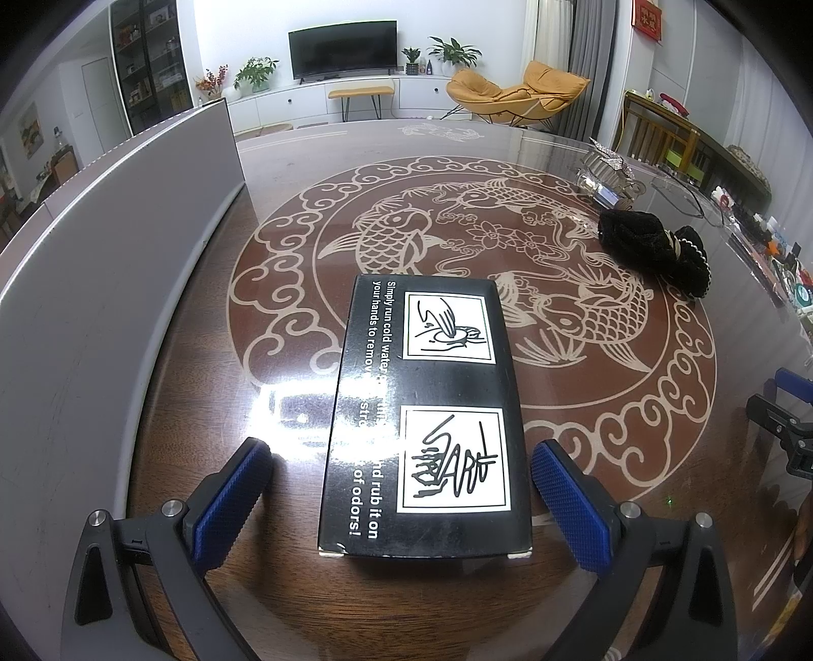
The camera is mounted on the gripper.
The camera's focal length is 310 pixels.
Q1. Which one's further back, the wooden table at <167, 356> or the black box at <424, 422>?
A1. The wooden table.

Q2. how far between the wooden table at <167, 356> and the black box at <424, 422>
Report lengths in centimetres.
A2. 15.3cm.

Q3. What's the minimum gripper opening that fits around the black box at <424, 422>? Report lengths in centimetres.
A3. 5.8cm.

